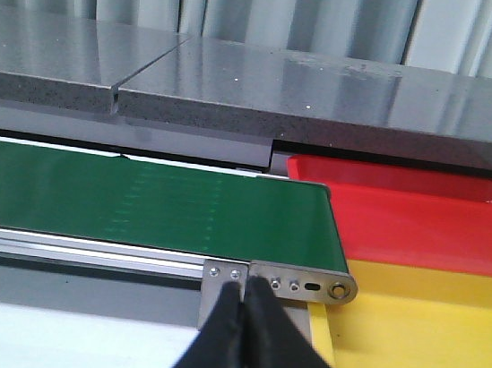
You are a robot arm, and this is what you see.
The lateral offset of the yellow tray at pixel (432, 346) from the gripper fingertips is 15.1 centimeters right.
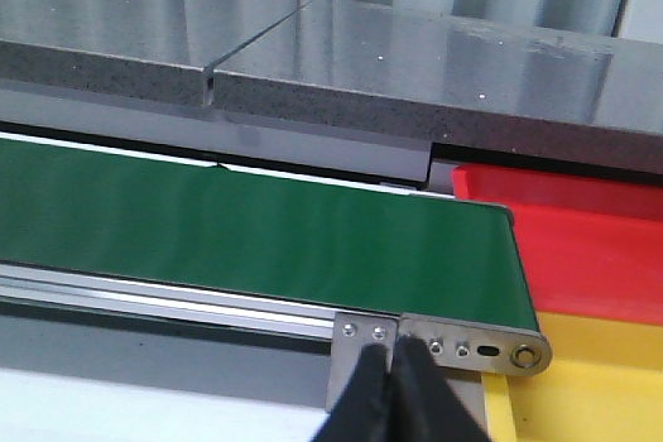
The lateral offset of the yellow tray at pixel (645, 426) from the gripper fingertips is 14.6 centimeters right.
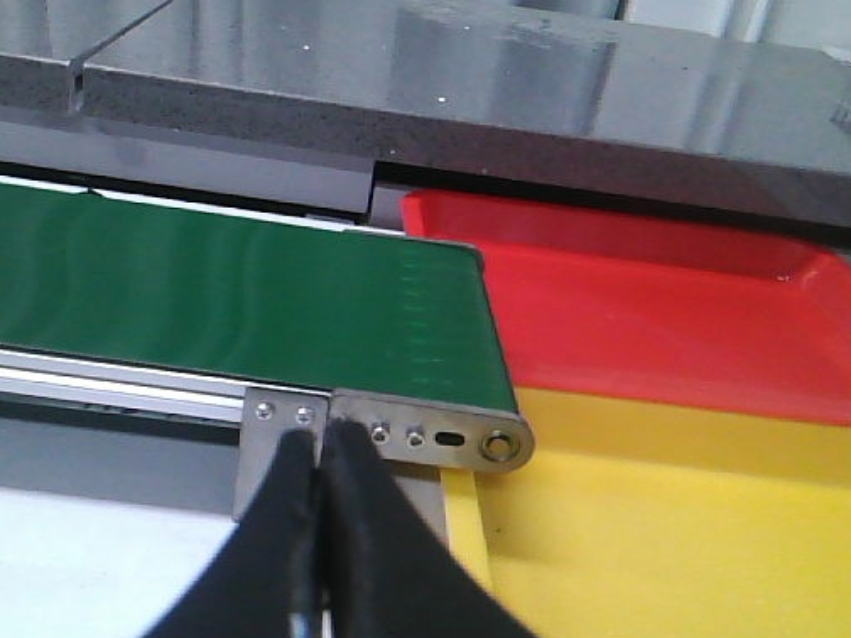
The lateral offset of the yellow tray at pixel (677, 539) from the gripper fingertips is 15.4 centimeters right.
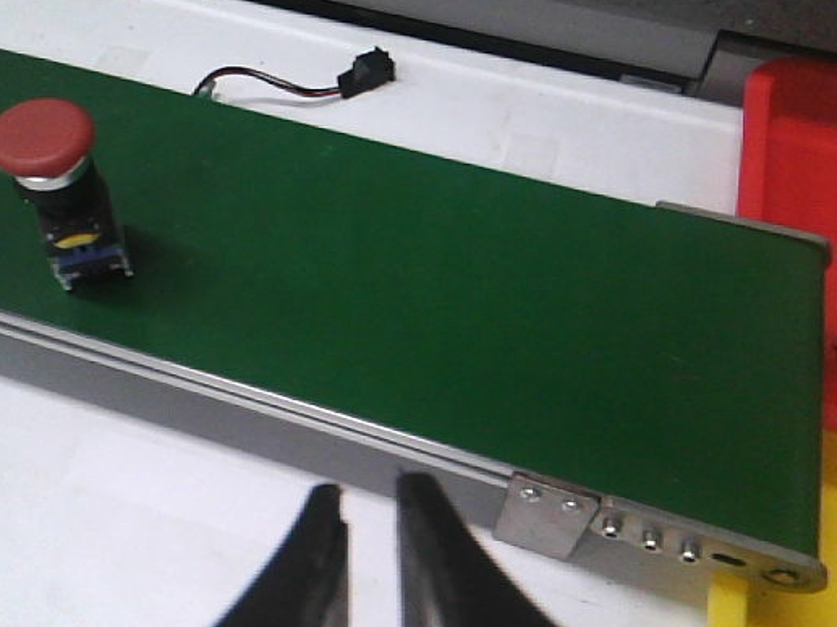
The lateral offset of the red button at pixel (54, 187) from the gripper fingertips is 11.6 centimeters left.
